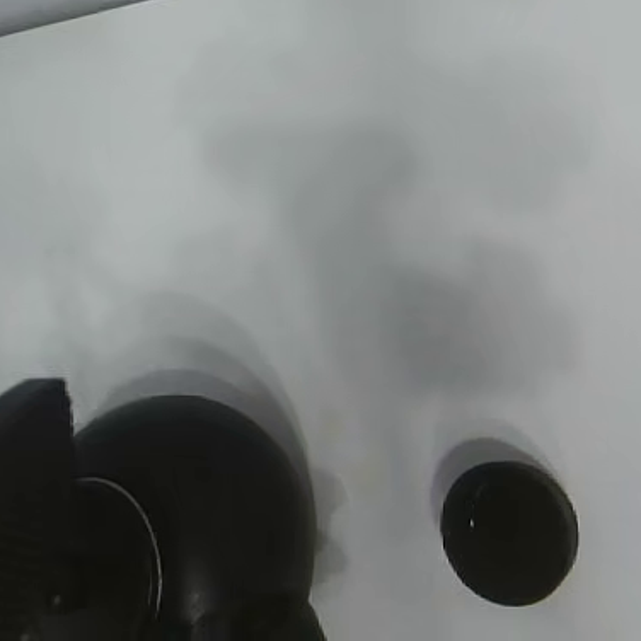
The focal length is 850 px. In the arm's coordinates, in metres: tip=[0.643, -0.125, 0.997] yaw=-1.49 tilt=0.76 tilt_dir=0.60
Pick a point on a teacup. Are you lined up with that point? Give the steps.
Teacup: pixel (508, 531)
Spot straight below the gripper: (619, 438)
Offset right in the image ≈ -0.043 m
Offset up in the image ≈ -0.035 m
Image right, in the arm's axes = (cos(yaw), sin(yaw)) = (cos(-1.49), sin(-1.49)) = (0.081, -0.997)
Image up, in the arm's axes = (-sin(yaw), cos(yaw)) = (0.997, 0.081)
Move = offset right × image right + offset up × image up = -0.043 × (0.081, -0.997) + (-0.035) × (0.997, 0.081) = (-0.038, 0.040) m
Target = tip + move = (0.643, -0.125) + (-0.038, 0.040) = (0.605, -0.085) m
Length of the move = √((-0.038)² + 0.040²) = 0.055 m
Lined up (within 0.02 m)? 0.055 ≥ 0.02, so no
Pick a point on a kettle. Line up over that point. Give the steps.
Kettle: pixel (190, 520)
Spot straight below the gripper: (619, 438)
Offset right in the image ≈ -0.147 m
Offset up in the image ≈ -0.030 m
Image right, in the arm's axes = (cos(yaw), sin(yaw)) = (cos(-1.49), sin(-1.49)) = (0.081, -0.997)
Image up, in the arm's axes = (-sin(yaw), cos(yaw)) = (0.997, 0.081)
Move = offset right × image right + offset up × image up = -0.147 × (0.081, -0.997) + (-0.030) × (0.997, 0.081) = (-0.042, 0.144) m
Target = tip + move = (0.643, -0.125) + (-0.042, 0.144) = (0.601, 0.019) m
Length of the move = √((-0.042)² + 0.144²) = 0.150 m
Lined up already (within 0.02 m)? 0.150 ≥ 0.02, so no
